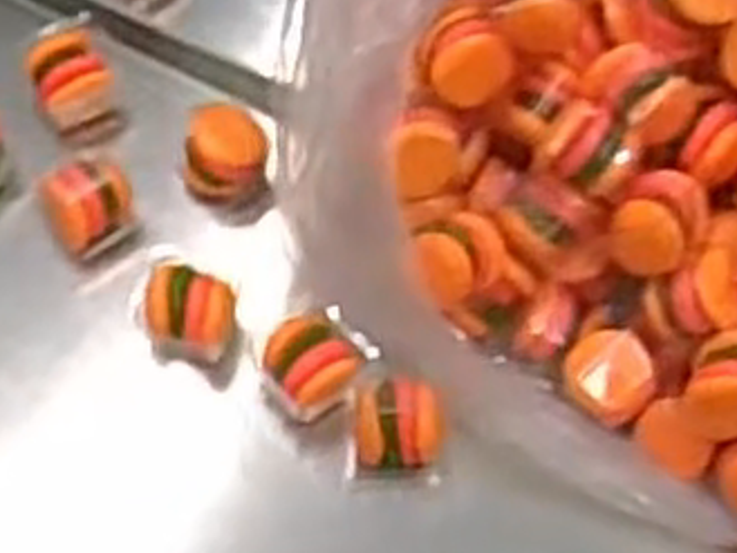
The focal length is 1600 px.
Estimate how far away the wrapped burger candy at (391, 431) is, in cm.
57.7
